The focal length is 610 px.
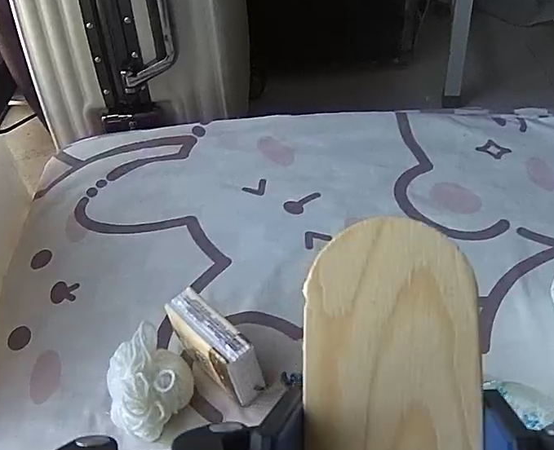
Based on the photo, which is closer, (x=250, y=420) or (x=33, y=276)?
(x=250, y=420)

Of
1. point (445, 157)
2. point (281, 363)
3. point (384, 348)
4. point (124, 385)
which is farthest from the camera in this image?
point (445, 157)

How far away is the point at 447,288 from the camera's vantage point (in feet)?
0.452

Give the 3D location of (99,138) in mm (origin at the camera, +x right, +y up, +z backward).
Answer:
(-200, 95, -653)

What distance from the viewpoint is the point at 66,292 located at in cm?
51.0

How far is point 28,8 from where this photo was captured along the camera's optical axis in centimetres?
58.0

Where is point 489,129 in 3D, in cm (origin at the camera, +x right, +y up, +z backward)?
(22.0, 10.3, -60.8)

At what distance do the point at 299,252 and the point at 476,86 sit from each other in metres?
0.639

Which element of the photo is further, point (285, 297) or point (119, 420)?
point (285, 297)

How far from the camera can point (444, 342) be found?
0.134 meters

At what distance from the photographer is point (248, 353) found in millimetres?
387

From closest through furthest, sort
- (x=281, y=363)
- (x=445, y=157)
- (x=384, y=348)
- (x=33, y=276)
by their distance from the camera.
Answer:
(x=384, y=348) < (x=281, y=363) < (x=33, y=276) < (x=445, y=157)

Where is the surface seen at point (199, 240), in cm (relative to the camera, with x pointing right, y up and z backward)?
(-6.9, -1.4, -53.3)

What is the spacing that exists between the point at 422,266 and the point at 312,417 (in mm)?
44

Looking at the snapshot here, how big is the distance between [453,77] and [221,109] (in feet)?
1.363

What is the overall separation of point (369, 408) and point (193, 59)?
0.559 m

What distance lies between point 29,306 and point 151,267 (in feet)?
0.385

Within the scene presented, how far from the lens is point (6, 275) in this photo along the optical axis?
1.788ft

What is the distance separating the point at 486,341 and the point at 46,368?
345 millimetres

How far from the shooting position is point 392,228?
0.144 m

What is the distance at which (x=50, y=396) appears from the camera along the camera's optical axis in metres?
0.436

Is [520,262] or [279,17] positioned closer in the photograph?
[520,262]

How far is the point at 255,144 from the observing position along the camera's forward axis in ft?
2.004
